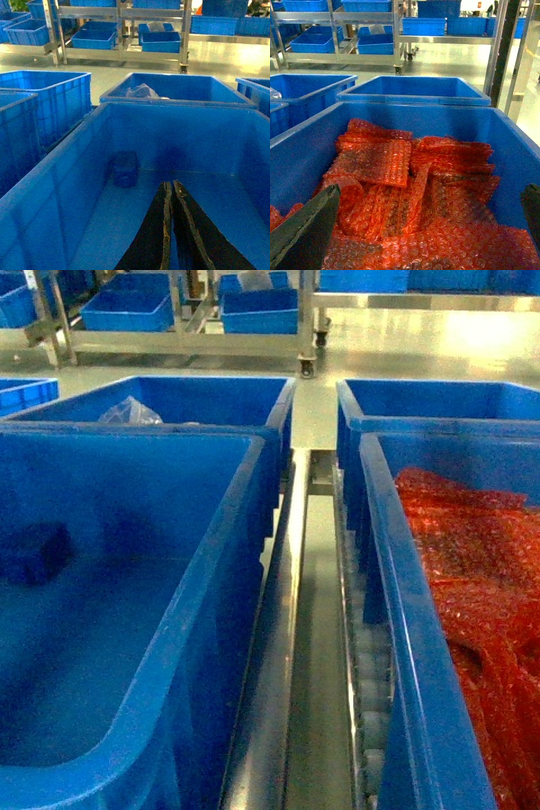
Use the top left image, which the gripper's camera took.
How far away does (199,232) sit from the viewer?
0.223 feet

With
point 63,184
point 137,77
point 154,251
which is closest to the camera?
point 154,251

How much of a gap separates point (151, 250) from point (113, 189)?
40.9 cm

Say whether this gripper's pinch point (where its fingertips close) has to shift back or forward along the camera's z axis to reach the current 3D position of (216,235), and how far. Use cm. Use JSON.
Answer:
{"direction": "back", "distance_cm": 3.2}

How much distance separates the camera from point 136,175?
0.481m

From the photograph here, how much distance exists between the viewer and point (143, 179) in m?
0.490

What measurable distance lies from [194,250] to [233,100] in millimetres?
602

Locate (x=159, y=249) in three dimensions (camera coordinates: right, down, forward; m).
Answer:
(0.007, 0.032, 0.063)

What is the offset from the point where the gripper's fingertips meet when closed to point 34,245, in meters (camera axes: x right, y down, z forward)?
(-0.107, 0.076, 0.112)

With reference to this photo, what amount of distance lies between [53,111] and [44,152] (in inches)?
5.00

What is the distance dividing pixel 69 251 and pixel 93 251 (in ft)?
0.147

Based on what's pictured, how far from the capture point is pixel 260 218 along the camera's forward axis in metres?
0.374

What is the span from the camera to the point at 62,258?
0.276 metres

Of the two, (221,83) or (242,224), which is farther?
(221,83)

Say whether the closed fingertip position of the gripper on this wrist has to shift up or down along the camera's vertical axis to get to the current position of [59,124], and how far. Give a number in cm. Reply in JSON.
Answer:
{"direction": "up", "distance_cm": 5.6}

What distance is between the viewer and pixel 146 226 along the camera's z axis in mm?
71

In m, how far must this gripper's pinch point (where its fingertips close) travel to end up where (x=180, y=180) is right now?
0.402

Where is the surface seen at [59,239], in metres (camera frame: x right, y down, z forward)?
(-0.086, 0.119, 0.263)

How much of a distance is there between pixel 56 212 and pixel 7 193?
2.87 inches

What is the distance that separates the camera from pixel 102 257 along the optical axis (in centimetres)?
31.9

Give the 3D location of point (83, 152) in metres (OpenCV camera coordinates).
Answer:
(-0.075, 0.026, 0.338)

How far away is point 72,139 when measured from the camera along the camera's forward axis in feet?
1.001

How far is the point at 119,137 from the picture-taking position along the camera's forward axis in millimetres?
514

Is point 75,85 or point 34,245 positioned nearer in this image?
point 34,245

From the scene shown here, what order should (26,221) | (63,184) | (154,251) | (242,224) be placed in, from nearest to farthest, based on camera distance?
(154,251), (26,221), (63,184), (242,224)

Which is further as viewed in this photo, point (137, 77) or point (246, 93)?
point (137, 77)

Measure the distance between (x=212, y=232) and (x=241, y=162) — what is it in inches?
17.90
